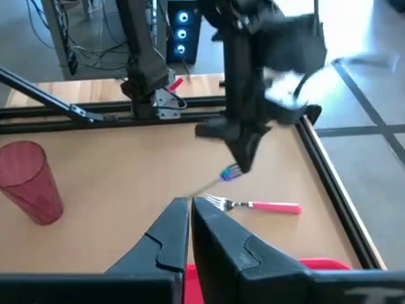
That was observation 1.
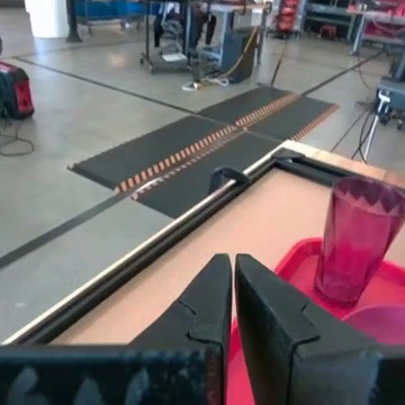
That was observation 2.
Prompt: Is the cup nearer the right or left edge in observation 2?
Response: Right.

